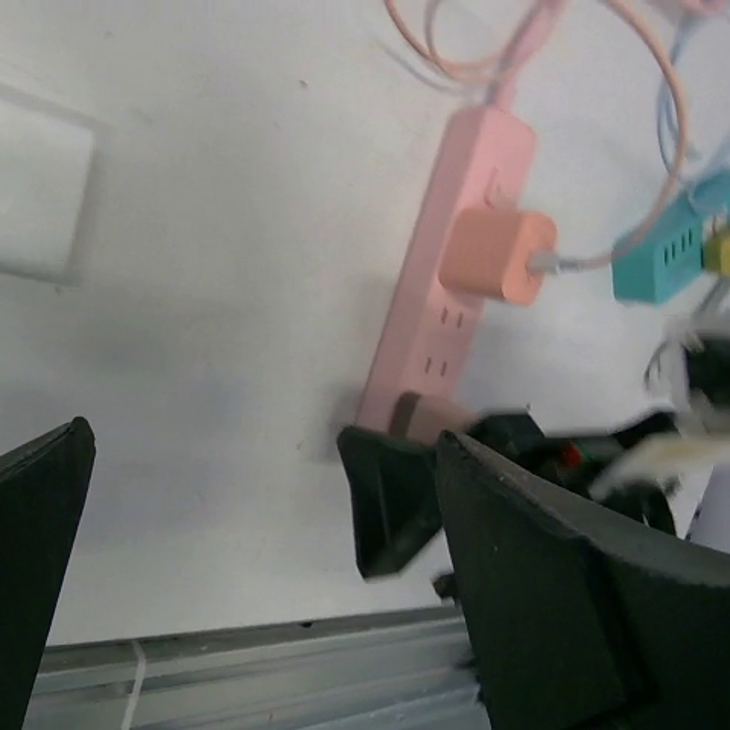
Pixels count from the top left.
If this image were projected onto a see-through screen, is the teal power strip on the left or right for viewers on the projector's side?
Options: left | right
right
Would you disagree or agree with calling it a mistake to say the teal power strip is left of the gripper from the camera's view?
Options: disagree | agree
agree
